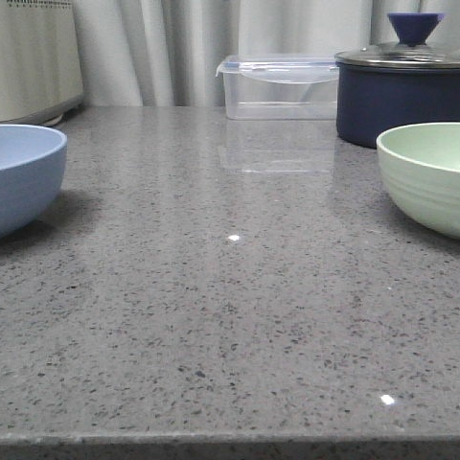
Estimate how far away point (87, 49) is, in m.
0.712
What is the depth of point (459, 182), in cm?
26.0
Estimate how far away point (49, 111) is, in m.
0.582
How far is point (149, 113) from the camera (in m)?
0.822
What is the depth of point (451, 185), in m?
0.263
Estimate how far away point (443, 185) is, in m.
0.266
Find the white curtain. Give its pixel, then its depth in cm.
(137, 53), 78.9 cm
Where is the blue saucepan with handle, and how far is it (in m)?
(399, 82), 0.473 m
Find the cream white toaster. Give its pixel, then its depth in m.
(23, 57), 0.522 m
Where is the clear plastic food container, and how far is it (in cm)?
(287, 87), 81.7 cm
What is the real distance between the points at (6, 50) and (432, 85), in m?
0.443
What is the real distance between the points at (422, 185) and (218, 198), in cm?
12.1
